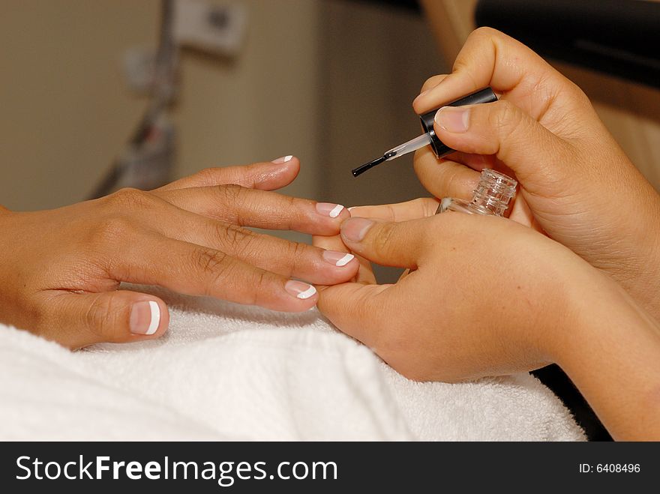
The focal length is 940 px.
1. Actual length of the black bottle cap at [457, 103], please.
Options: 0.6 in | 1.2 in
1.2 in
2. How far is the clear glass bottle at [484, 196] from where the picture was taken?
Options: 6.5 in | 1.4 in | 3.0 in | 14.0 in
14.0 in
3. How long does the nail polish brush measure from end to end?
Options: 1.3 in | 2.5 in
2.5 in
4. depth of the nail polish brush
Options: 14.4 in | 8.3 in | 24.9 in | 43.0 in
14.4 in
